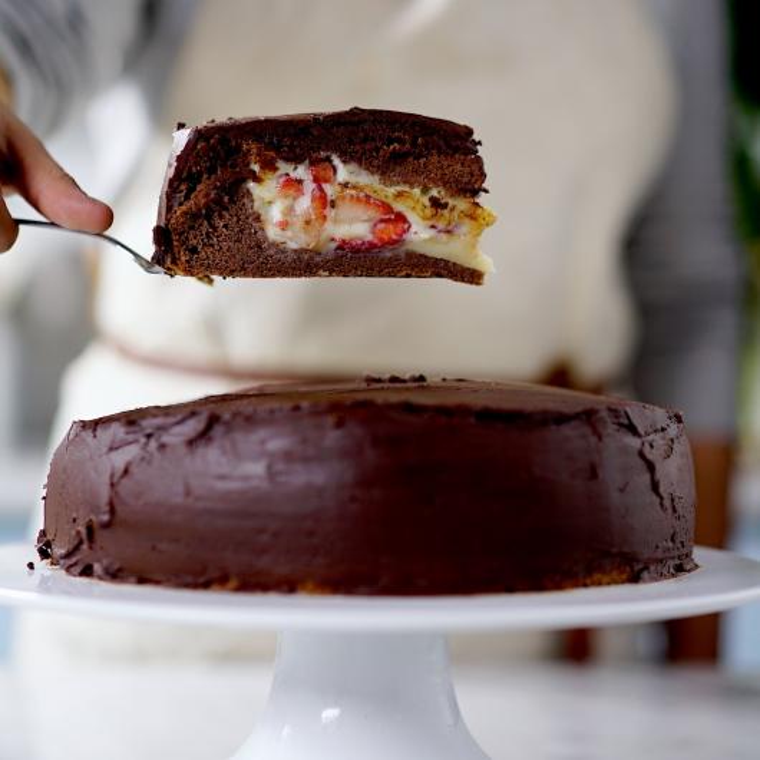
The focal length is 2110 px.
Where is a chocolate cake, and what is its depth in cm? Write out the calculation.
Location: (377, 494)
Edges: (50, 494), (693, 488)
Size in the image = √((693 - 50)² + (494 - 488)²) = 643 px
Physical size ≈ 21.0 cm
Distance = focal length · physical size / size in the image = 2110 · 21.0 / 643 = 68.9 cm
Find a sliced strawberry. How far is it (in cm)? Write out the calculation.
Location: (359, 208)
Edges: (334, 208), (392, 208)
Size in the image = 392 - 334 = 58 px
Physical size ≈ 2.1 cm
Distance = focal length · physical size / size in the image = 2110 · 2.1 / 58 = 76.4 cm
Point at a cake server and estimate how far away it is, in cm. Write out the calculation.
Location: (108, 238)
Edges: (15, 220), (168, 273)
Size in the image = √((168 - 15)² + (273 - 220)²) = 162 px
Physical size ≈ 5.8 cm
Distance = focal length · physical size / size in the image = 2110 · 5.8 / 162 = 75.5 cm
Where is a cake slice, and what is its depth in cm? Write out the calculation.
Location: (323, 197)
Edges: (162, 200), (481, 191)
Size in the image = √((481 - 162)² + (200 - 191)²) = 319 px
Physical size ≈ 11.7 cm
Distance = focal length · physical size / size in the image = 2110 · 11.7 / 319 = 77.4 cm
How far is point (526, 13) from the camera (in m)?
1.02
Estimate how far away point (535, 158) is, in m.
1.02
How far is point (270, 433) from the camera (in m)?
0.69
